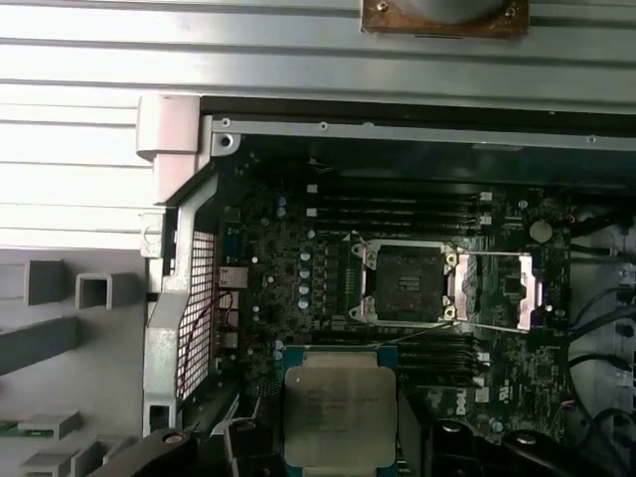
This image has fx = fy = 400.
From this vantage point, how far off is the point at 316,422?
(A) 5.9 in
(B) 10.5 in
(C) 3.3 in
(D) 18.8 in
A
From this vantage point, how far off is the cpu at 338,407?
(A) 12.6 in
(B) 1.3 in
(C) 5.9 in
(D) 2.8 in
C
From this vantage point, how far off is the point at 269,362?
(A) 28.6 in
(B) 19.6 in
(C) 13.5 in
C
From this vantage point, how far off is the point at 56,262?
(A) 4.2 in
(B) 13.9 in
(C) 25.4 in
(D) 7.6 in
B
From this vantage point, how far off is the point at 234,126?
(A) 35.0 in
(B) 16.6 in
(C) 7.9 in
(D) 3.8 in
C
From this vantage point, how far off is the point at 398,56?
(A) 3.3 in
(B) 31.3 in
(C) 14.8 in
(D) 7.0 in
C
